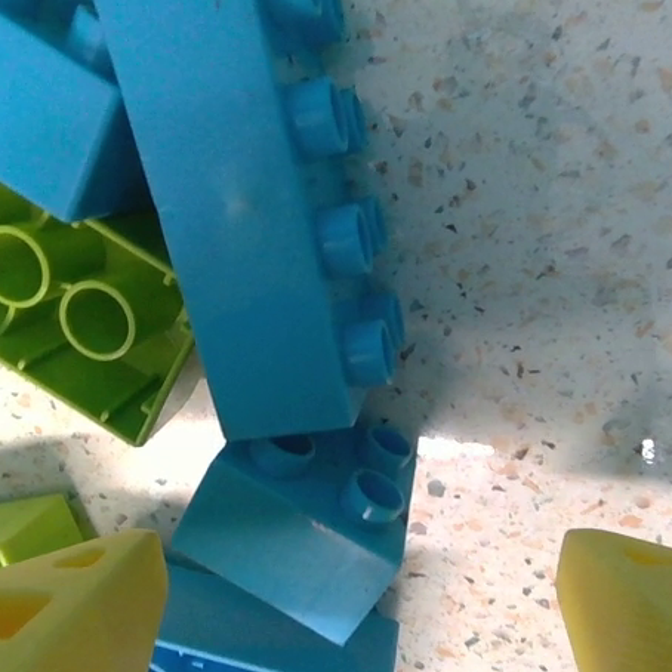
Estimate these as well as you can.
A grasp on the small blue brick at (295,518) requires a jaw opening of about 31 mm.
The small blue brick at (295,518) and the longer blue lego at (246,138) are 53 mm apart.
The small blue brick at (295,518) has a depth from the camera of 85 mm.
